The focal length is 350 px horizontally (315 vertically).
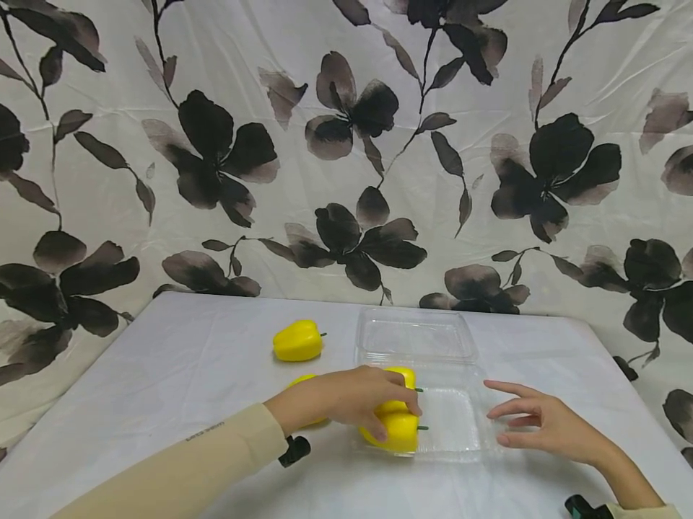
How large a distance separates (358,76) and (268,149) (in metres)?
0.21

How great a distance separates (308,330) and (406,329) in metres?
0.22

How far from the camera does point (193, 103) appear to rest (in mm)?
607

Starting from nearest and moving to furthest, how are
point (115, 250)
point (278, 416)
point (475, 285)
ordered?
1. point (278, 416)
2. point (115, 250)
3. point (475, 285)

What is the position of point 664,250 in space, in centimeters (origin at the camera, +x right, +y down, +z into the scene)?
(53.1, -1.8, 54.6)

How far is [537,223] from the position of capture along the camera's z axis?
65.1 cm

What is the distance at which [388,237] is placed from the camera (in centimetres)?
71.2

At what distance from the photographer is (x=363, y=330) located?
0.73 meters

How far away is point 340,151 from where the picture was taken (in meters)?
0.62

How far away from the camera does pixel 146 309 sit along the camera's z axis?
82.7 cm

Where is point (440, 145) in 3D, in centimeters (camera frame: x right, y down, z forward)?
(15.9, -21.6, 58.3)

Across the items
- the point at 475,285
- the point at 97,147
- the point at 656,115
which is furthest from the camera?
the point at 475,285

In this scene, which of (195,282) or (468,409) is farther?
(195,282)

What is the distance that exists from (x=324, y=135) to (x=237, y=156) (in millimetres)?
165

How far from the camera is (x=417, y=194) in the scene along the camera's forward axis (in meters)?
0.62

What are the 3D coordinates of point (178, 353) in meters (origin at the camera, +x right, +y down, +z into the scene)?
(-0.318, 0.199, 0.701)

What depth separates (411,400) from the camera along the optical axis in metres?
0.47

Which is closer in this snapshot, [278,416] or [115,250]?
[278,416]

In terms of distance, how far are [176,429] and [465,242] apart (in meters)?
0.62

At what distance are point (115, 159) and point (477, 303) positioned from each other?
78.3cm

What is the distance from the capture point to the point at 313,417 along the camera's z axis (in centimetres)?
40.0

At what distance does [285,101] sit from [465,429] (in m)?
0.66

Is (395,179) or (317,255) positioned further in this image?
(317,255)
